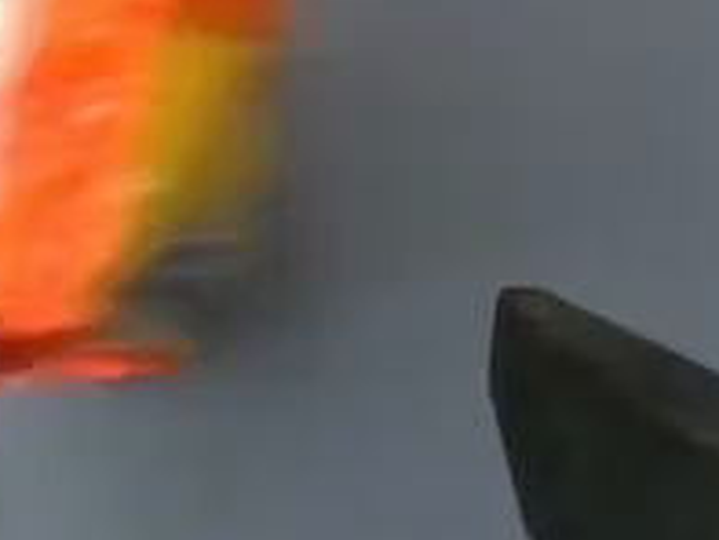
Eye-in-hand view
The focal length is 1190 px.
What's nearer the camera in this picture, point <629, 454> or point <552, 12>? Point <629, 454> is closer to the camera.
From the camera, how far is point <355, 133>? Roughly 9.6 inches from the viewpoint.
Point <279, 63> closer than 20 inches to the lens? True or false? True
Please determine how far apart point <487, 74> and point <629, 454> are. Roughly 6.5 inches.
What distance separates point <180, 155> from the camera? That's 4.7 inches.
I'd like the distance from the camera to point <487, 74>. Around 9.7 inches.
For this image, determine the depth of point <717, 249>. It's 8.9 inches away.
